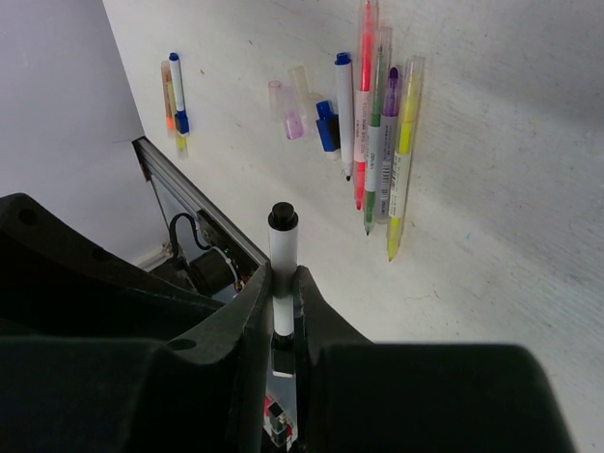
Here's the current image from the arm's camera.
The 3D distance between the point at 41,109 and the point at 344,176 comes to 0.535m.
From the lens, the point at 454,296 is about 0.257m away.
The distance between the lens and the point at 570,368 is 0.212m.
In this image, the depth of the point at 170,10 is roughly 0.374m.
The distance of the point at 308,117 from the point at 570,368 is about 0.230m.
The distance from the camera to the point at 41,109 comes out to 0.572m.
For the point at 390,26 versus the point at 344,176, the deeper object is the point at 344,176.
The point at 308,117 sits 0.281m from the camera.
